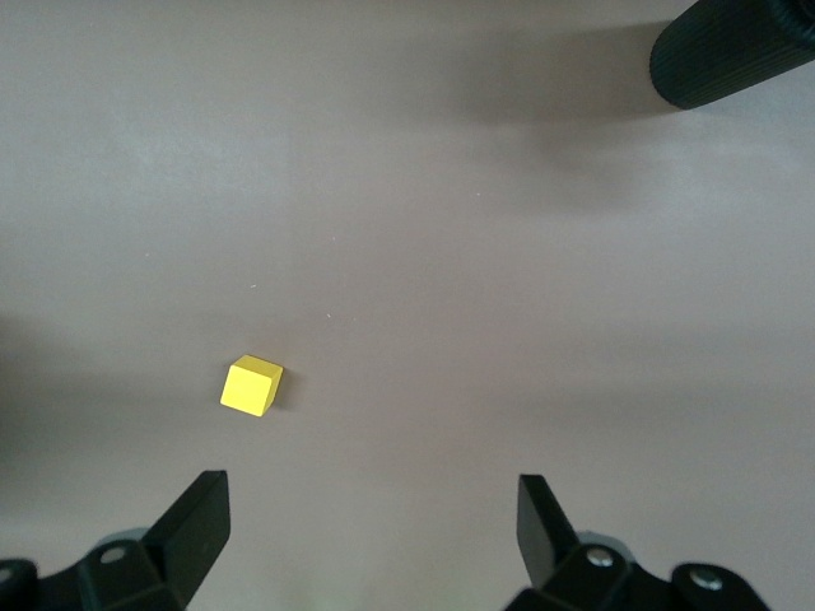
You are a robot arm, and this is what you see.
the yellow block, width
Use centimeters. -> 6 cm
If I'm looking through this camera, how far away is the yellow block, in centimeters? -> 55 cm
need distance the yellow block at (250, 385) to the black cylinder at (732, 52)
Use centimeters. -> 56 cm
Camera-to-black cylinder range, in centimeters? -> 41 cm
